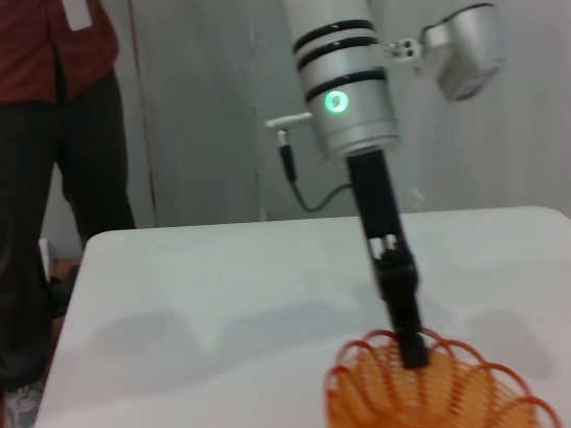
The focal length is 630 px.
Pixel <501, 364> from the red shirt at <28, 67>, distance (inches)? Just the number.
36.1
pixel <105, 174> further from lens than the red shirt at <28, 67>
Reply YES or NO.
YES.
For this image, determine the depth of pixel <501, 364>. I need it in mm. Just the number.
532
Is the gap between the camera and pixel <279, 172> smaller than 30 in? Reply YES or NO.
NO.
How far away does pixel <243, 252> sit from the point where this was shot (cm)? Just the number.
70.1
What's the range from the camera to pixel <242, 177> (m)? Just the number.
1.837
